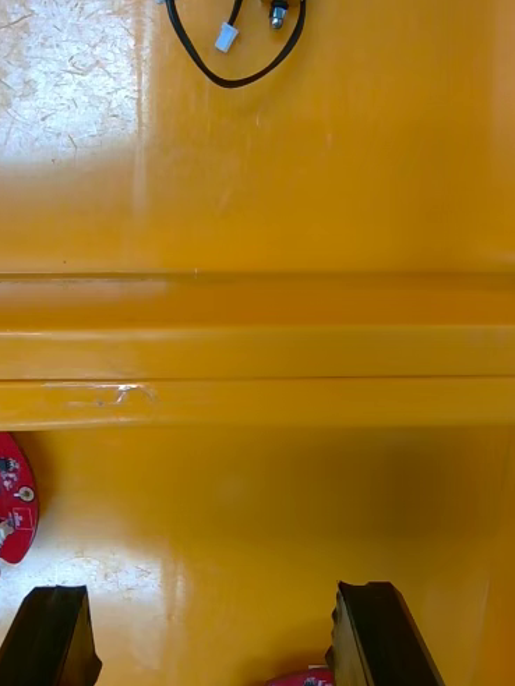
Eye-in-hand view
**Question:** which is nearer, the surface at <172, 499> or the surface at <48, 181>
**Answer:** The surface at <48, 181>, by the look of it.

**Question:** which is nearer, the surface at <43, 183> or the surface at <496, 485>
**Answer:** The surface at <43, 183>, by the look of it.

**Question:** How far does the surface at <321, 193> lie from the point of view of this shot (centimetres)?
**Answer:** The depth is 20.5 cm.

